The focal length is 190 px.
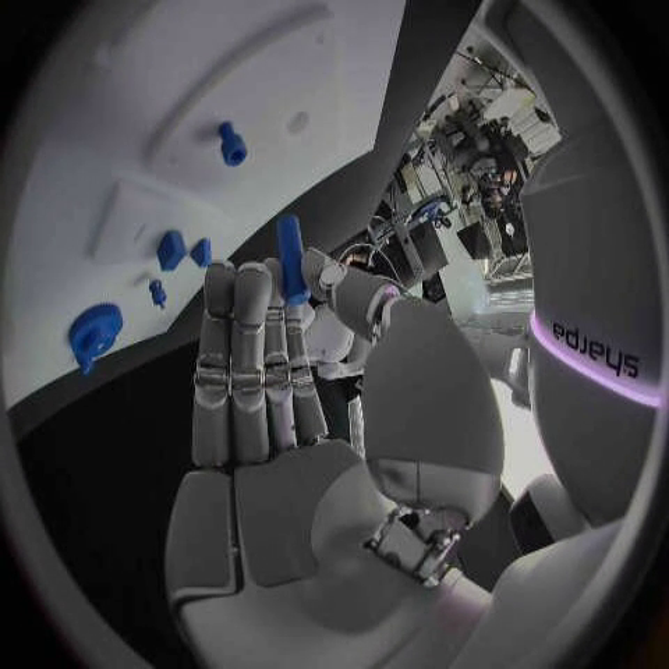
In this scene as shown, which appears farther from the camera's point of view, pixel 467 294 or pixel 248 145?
pixel 467 294

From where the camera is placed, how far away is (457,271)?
8.817ft

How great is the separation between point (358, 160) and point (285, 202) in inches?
4.01

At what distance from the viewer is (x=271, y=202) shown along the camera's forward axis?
176mm

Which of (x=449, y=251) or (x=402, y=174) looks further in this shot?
(x=449, y=251)

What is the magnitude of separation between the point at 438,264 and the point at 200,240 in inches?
52.91

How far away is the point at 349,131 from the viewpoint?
5.30 inches

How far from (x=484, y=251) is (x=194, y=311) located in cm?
331.1

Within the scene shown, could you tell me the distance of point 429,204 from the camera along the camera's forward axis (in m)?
1.031

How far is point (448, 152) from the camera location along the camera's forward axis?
137.5cm

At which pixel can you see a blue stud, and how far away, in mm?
(230, 144), 69 mm

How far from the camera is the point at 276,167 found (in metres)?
0.131

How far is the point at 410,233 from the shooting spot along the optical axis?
1.159 metres

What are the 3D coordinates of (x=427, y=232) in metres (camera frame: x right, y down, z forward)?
(0.665, -0.552, 1.111)

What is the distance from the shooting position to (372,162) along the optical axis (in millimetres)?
212

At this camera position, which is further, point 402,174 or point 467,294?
point 467,294

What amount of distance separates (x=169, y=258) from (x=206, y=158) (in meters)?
0.066

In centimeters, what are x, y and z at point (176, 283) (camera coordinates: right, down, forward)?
(-18.2, -4.6, 17.3)
